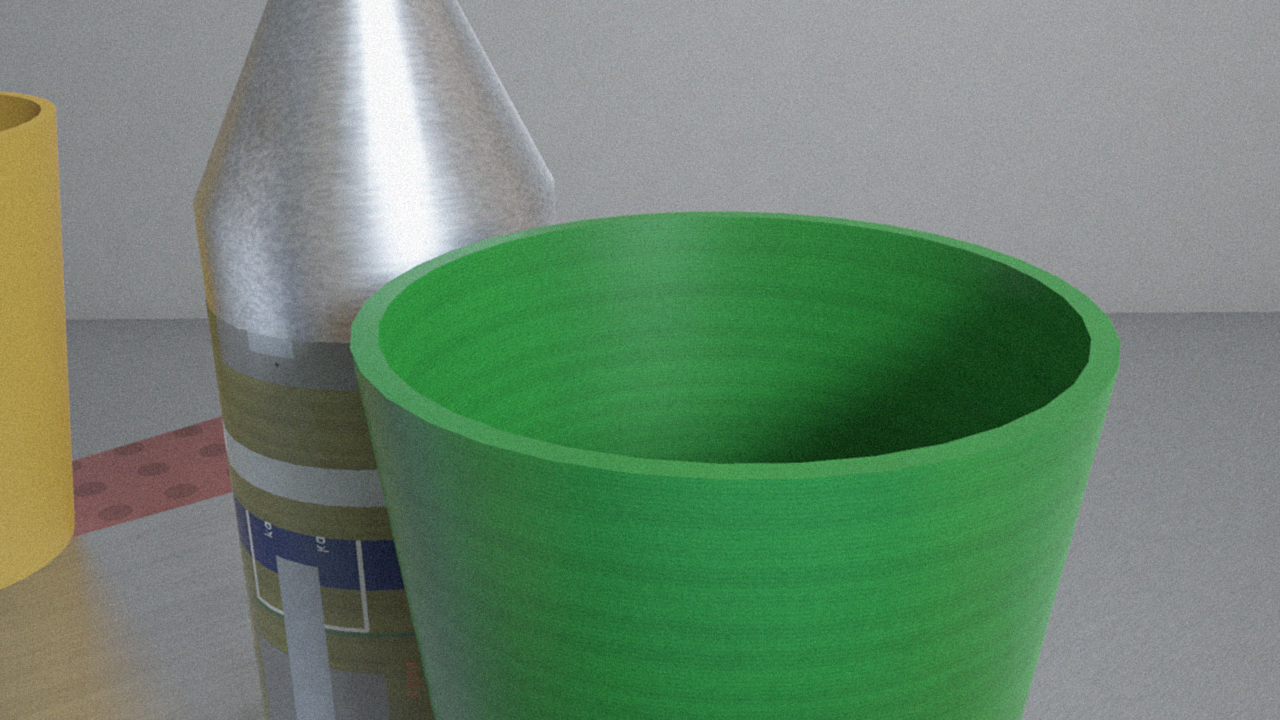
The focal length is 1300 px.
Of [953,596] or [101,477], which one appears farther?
[101,477]

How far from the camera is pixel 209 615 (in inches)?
11.56

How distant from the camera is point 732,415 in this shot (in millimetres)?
195

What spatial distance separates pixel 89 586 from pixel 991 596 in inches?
9.64

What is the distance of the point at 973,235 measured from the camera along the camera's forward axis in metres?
2.473

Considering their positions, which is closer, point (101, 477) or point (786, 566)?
point (786, 566)

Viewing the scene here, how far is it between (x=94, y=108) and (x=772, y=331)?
2468 millimetres

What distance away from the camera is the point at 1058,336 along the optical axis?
154 millimetres

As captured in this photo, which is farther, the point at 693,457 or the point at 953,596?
the point at 693,457

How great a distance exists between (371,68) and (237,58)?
2.333 metres

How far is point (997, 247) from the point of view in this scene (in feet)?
8.142

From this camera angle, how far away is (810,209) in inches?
96.66

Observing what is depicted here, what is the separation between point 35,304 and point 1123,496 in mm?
1750

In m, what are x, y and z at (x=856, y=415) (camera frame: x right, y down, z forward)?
(0.031, 0.008, 0.189)

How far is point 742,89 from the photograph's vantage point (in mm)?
2372

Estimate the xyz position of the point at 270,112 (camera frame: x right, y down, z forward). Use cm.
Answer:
(-5.3, -3.6, 18.6)

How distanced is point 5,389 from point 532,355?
0.541 ft

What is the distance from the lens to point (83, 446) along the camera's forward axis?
200.6 centimetres

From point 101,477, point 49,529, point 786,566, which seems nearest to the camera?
point 786,566

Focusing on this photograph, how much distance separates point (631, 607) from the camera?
0.119 meters

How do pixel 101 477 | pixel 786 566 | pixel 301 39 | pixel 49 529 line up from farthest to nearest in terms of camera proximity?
1. pixel 101 477
2. pixel 49 529
3. pixel 301 39
4. pixel 786 566

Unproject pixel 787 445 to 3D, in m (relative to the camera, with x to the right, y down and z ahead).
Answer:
(0.022, 0.013, 0.195)
